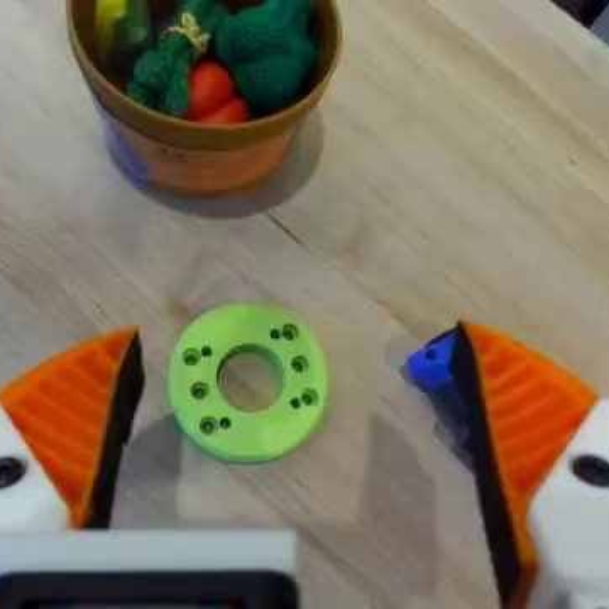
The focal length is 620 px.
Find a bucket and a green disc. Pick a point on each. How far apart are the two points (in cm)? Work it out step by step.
Bucket: pixel (190, 158), depth ≈ 32.0 cm
Green disc: pixel (242, 327), depth ≈ 34.7 cm
Gap in the image plane ≈ 9.3 cm
Depth gap = 34.7 - 32.0 = 2.7 cm
Distance = √(gap in the image plane² + depth gap²) = √(9.3² + 2.7²) = 9.7 cm
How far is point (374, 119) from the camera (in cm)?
43.4
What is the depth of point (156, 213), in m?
0.380
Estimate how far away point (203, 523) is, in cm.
32.9
